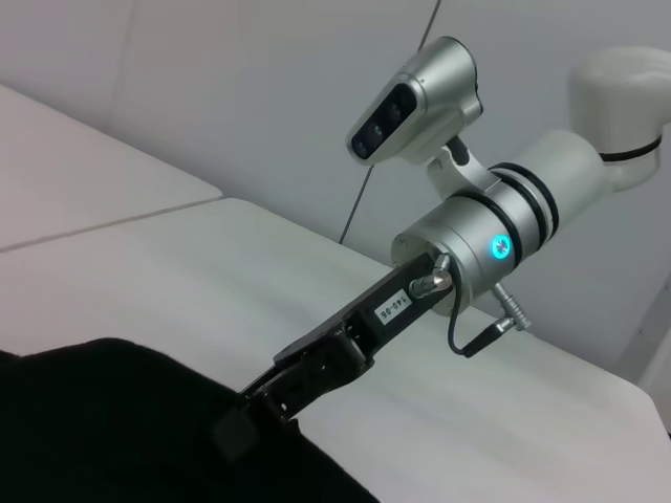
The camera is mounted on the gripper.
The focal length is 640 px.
- Find the depth of the surface at (436, 477). I need it in inches. Leave out the unit.
= 16.6
- Find the real distance, not the image one, between the surface at (647, 82) and the surface at (501, 69). I need it in inches. Leave out the unit.
= 12.9
- Depth reading at the surface at (647, 82) in inches? Leave out the unit.
= 17.1
- Camera distance of the surface at (450, 455) in inches? Leave out the unit.
= 17.9
- Is the surface at (501, 69) more remote from the camera than the surface at (63, 315)?
= yes
- Estimate depth: the surface at (561, 59). I need it in inches. Leave out the unit.
= 28.6
